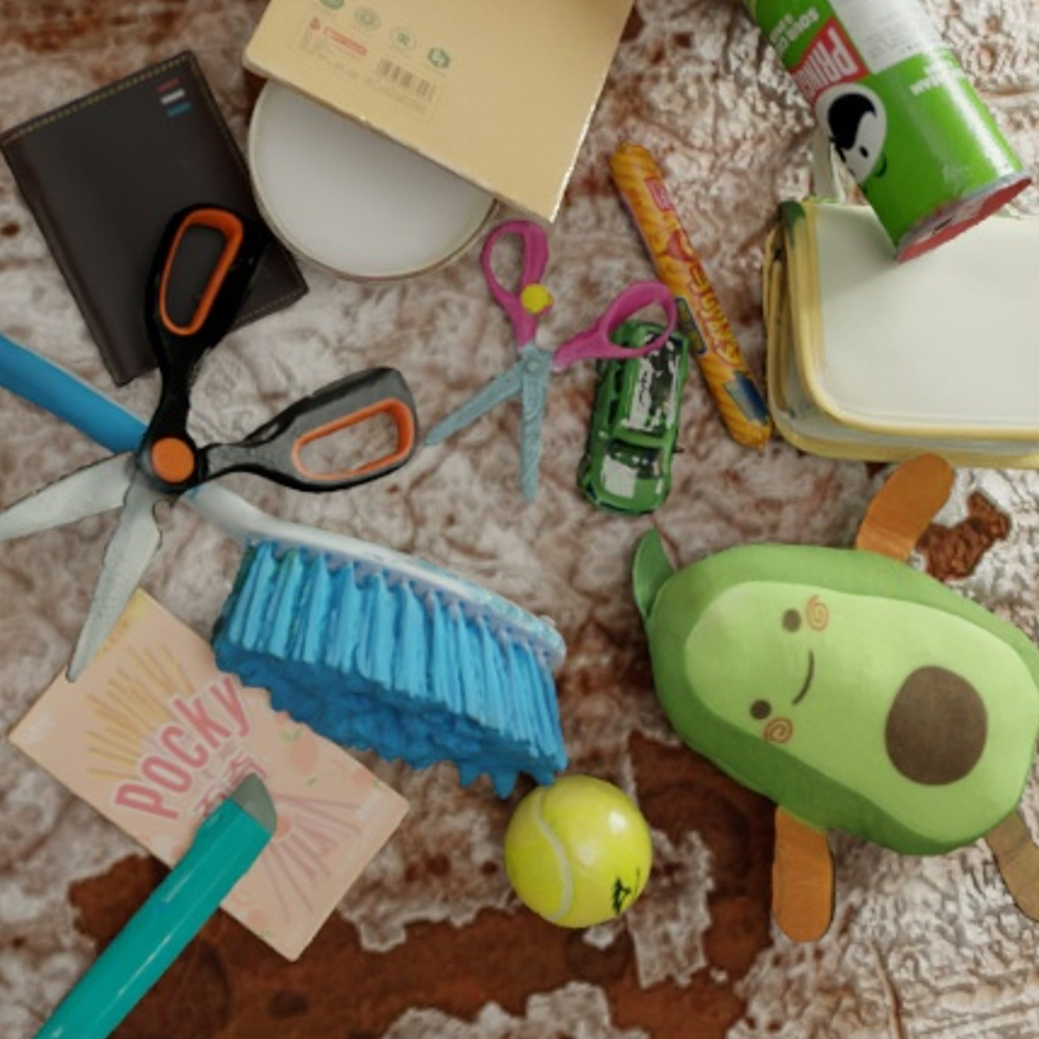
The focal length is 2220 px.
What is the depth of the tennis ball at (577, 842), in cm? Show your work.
Edge pixels: (577, 774), (578, 929)
Physical size parallel to the image plane ~ 6.8 cm
Size in pixels = sqrt((578 - 577)**2 + (929 - 774)**2) = 155 px
Depth = focal length * physical size / size in pixels = 2220 * 6.8 / 155 = 97.4 cm
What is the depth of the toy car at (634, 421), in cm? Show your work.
Edge pixels: (655, 333), (624, 514)
Physical size parallel to the image plane ~ 8.4 cm
Size in pixels = sqrt((655 - 624)**2 + (514 - 333)**2) = 184 px
Depth = focal length * physical size / size in pixels = 2220 * 8.4 / 184 = 101.3 cm
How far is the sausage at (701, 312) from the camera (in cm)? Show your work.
Edge pixels: (622, 145), (759, 446)
Physical size parallel to the image plane ~ 15.5 cm
Size in pixels = sqrt((759 - 622)**2 + (446 - 145)**2) = 331 px
Depth = focal length * physical size / size in pixels = 2220 * 15.5 / 331 = 104.0 cm
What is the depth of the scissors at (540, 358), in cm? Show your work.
Edge pixels: (636, 281), (529, 500)
Physical size parallel to the image plane ~ 11.0 cm
Size in pixels = sqrt((636 - 529)**2 + (500 - 281)**2) = 244 px
Depth = focal length * physical size / size in pixels = 2220 * 11.0 / 244 = 100.1 cm
